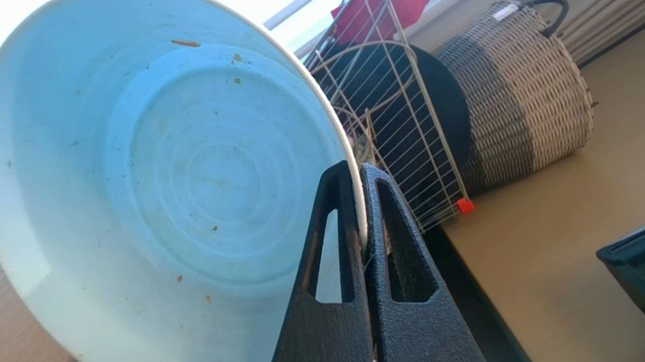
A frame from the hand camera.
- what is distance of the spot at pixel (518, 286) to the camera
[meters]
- ~0.812 meters
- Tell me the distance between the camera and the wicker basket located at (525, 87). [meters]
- ~0.858 meters
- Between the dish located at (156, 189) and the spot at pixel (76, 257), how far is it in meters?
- ~0.039 meters
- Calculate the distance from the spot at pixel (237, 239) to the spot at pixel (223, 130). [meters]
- ~0.047 meters
